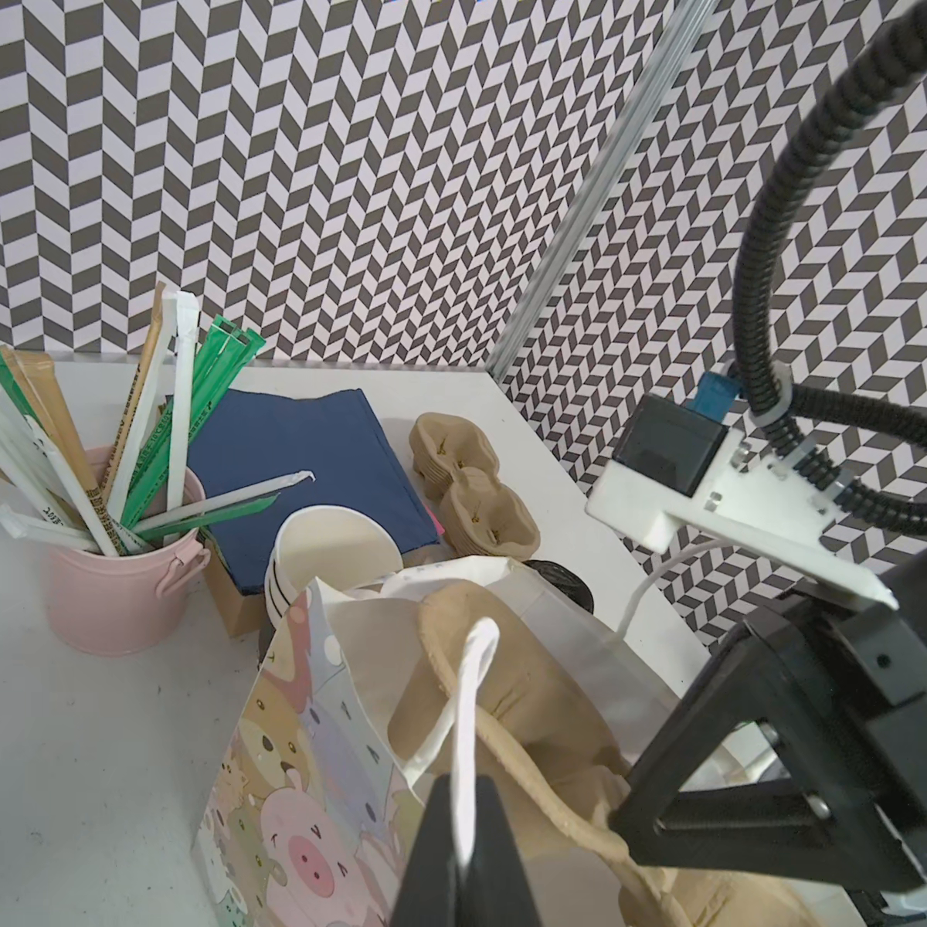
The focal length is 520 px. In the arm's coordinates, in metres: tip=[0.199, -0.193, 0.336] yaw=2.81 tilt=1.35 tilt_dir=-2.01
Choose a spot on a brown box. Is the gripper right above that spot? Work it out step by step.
Brown box: at (243, 609)
Spot straight below the gripper: (438, 792)
Offset right in the image ≈ -0.036 m
Offset up in the image ≈ 0.225 m
Image right, in the arm's axes = (cos(yaw), sin(yaw)) = (cos(2.81), sin(2.81)) = (-0.946, 0.326)
Image up, in the arm's axes = (-sin(yaw), cos(yaw)) = (-0.326, -0.946)
Move = offset right × image right + offset up × image up = -0.036 × (-0.946, 0.326) + 0.225 × (-0.326, -0.946) = (-0.039, -0.225) m
Goal = tip + move = (0.199, -0.193) + (-0.039, -0.225) = (0.160, -0.418) m
Length of the move = √((-0.039)² + (-0.225)²) = 0.228 m
Lined up (within 0.02 m)? 0.228 ≥ 0.02, so no
